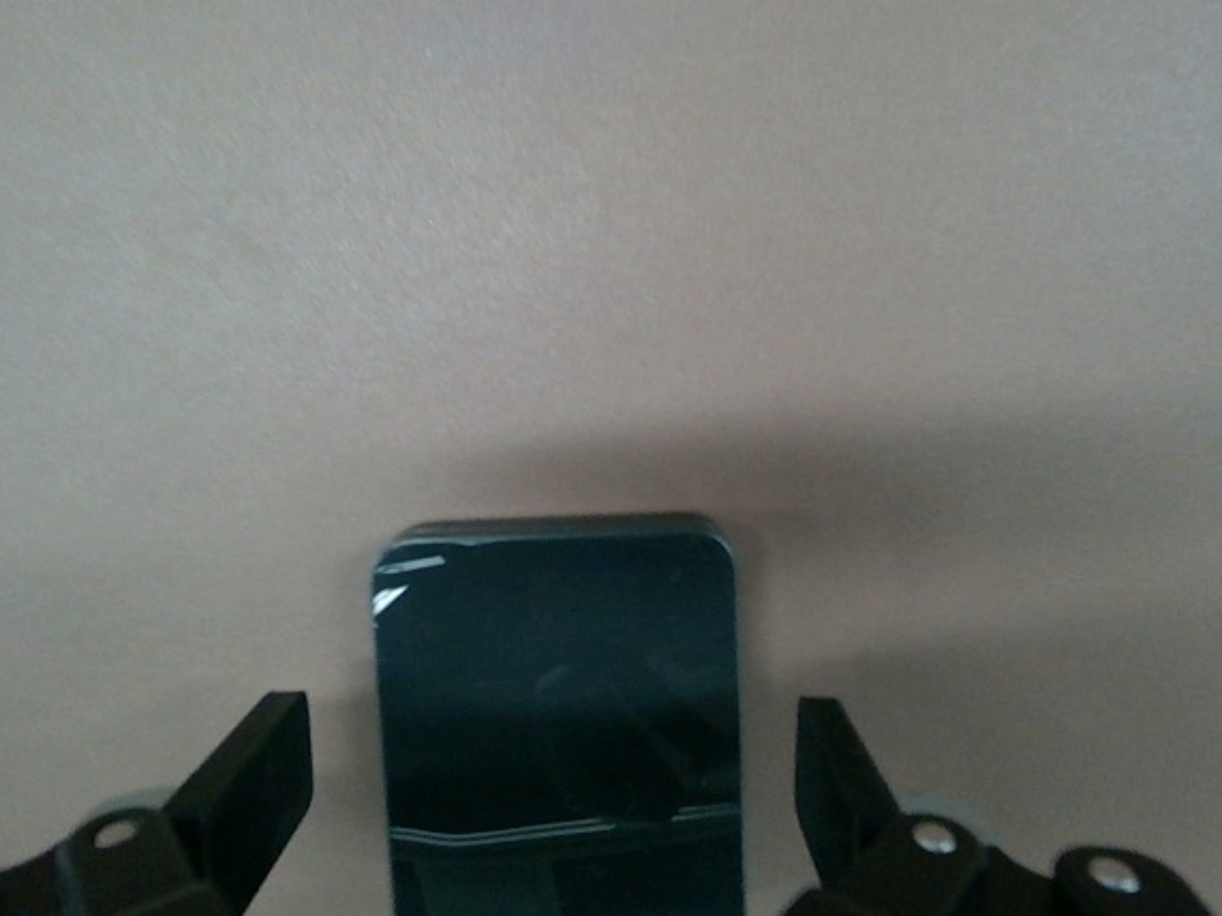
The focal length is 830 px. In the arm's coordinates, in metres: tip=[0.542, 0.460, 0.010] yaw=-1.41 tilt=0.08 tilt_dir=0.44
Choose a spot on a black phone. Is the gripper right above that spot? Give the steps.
Black phone: at (559, 724)
Going straight down, the gripper lands at: (561, 713)
Error right in the picture: about 0.000 m
Error up in the picture: about -0.003 m
Picture right, in the arm's axes = (cos(yaw), sin(yaw)) = (cos(-1.41), sin(-1.41)) = (0.160, -0.987)
Picture up, in the arm's axes = (-sin(yaw), cos(yaw)) = (0.987, 0.160)
Move = error right * picture right + error up * picture up = 0.000 * (0.160, -0.987) + (-0.003) * (0.987, 0.160) = (-0.003, 0.000) m
Goal = tip + move = (0.542, 0.460) + (-0.003, 0.000) = (0.539, 0.460) m
Length of the move = sqrt((-0.003)^2 + 0.000^2) = 0.003 m
Lined up (within 0.02 m)? 0.003 < 0.02, so yes
